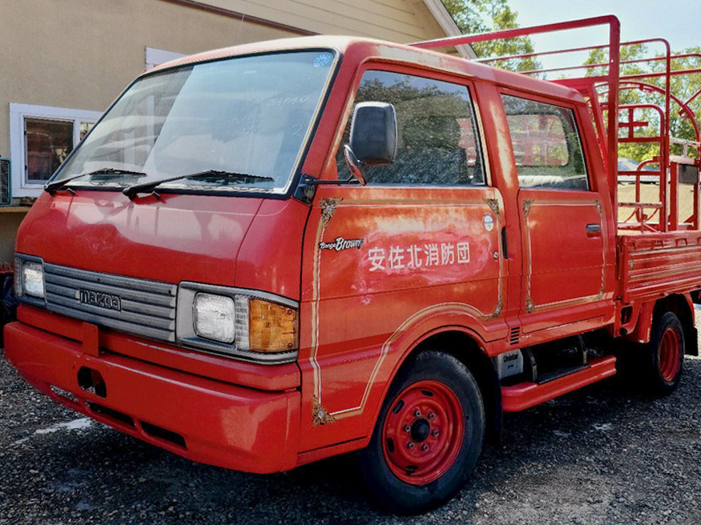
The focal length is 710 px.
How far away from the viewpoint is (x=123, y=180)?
136 inches

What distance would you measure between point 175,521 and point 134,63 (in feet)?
18.8

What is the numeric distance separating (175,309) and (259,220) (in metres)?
0.51

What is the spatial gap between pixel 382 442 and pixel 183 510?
3.37ft

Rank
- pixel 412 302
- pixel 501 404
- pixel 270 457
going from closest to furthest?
1. pixel 270 457
2. pixel 412 302
3. pixel 501 404

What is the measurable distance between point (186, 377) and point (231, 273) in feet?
1.56

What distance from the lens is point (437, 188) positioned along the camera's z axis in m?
3.42

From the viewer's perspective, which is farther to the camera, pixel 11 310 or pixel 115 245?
pixel 11 310

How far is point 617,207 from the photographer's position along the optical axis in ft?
16.0

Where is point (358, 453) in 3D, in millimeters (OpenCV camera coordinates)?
(36, 855, 3210)

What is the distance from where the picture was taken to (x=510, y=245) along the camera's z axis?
378cm

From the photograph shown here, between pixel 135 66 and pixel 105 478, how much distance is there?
206 inches

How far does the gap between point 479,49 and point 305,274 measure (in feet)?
75.9

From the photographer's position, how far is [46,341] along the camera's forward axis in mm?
3403

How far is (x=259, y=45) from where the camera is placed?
3.58 metres

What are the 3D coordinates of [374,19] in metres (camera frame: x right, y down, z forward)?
(0.34, -3.46, 10.13)

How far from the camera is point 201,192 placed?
3019 millimetres

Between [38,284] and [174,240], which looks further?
[38,284]

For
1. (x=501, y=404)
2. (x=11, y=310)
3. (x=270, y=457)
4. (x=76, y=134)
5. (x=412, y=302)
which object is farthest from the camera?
(x=76, y=134)

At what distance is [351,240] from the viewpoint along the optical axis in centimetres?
299

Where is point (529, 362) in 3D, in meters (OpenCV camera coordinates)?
(1.04, 0.57, 4.12)

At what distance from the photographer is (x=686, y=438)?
4.82 m
